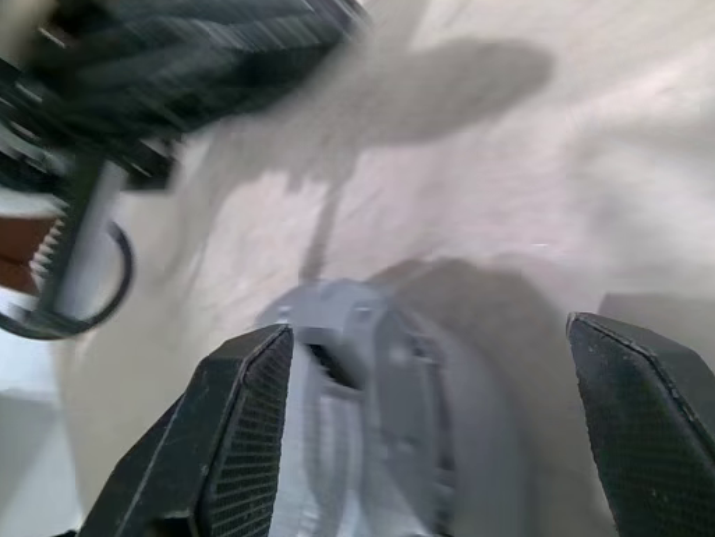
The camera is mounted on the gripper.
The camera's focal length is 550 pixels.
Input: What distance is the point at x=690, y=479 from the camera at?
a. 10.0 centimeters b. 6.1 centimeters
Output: b
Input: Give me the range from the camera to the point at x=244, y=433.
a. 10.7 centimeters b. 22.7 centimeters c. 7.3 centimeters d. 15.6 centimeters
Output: c
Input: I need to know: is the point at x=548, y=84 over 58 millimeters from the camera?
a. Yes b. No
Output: a
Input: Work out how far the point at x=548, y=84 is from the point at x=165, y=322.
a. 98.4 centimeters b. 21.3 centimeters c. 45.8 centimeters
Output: b
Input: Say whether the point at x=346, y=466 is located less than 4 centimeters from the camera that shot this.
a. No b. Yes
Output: a
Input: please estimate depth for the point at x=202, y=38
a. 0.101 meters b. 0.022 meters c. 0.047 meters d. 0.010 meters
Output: a
